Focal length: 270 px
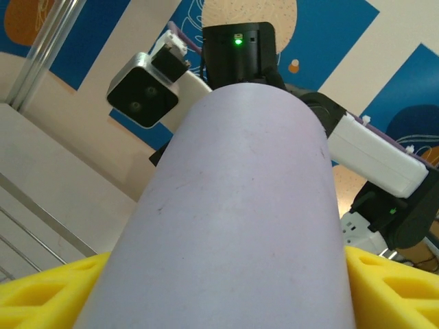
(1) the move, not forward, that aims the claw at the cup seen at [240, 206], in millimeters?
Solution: right by 4mm and up by 32mm
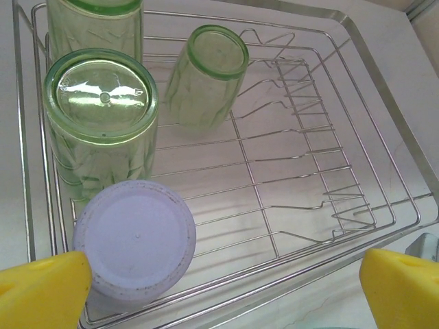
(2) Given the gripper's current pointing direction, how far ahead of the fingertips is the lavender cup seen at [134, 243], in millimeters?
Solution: 32mm
